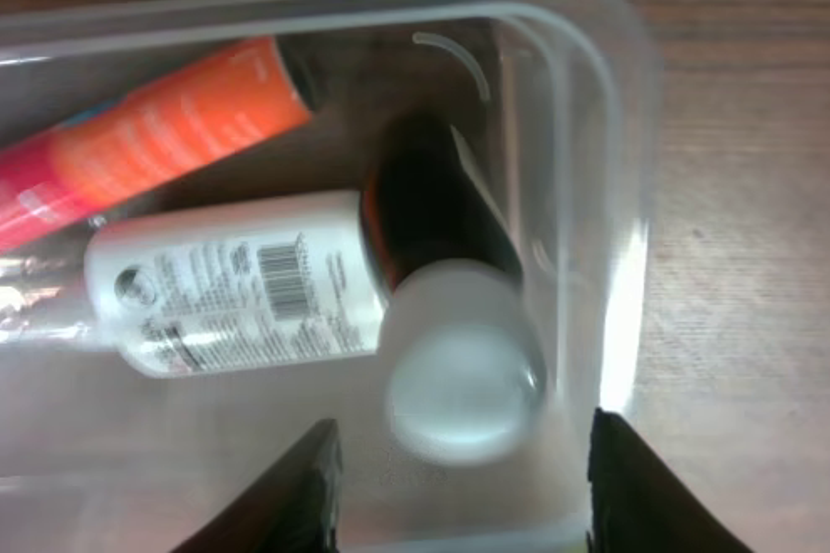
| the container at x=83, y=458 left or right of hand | left |
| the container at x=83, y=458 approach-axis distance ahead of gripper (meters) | 0.118 |
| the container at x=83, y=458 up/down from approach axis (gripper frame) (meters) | down 0.125 |
